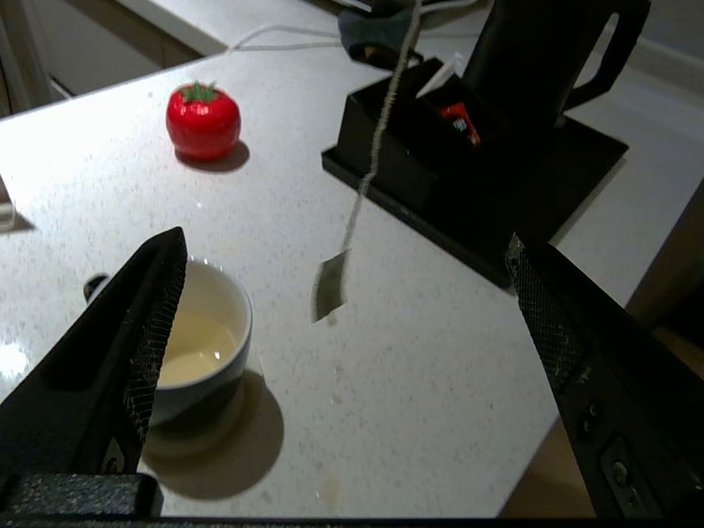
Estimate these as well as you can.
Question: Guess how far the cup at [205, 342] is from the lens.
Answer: The depth is 313 mm.

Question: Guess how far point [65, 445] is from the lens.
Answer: The depth is 66 mm.

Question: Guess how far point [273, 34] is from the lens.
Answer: The depth is 727 mm.

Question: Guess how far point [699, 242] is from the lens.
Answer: The depth is 984 mm.

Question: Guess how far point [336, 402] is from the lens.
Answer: The depth is 355 mm.

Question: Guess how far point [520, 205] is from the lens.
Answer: The depth is 536 mm.

